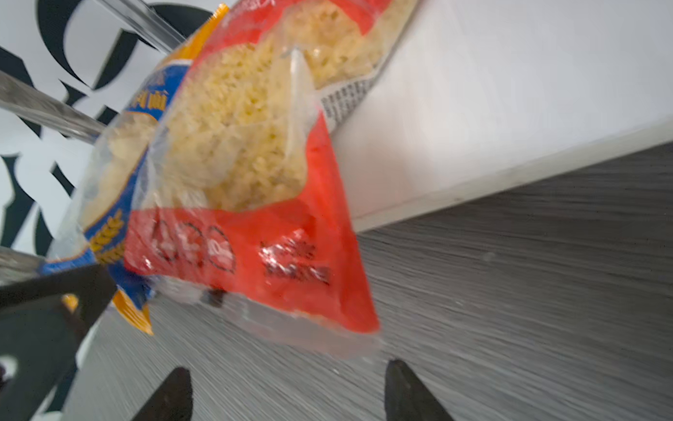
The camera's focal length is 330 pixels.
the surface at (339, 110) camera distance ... 17.2 centimetres
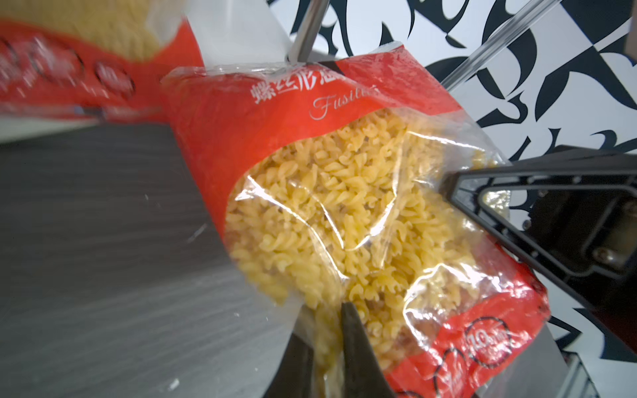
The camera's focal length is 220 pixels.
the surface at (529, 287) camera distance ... 11.2 centimetres
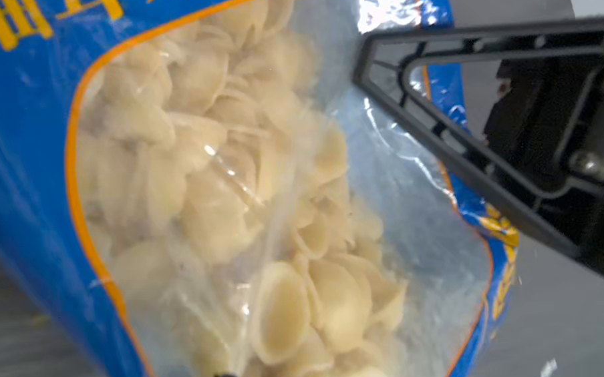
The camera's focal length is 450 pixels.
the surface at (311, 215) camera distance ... 12.5 centimetres
